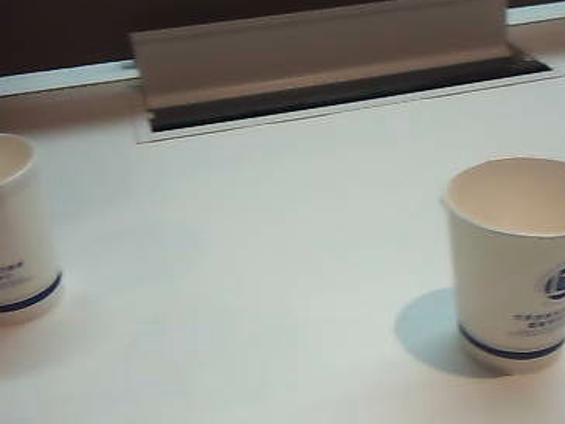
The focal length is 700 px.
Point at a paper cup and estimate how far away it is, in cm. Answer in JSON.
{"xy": [530, 258], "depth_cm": 29.2}
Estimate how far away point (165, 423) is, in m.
0.326
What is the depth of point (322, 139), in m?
0.565
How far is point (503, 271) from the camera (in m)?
0.301
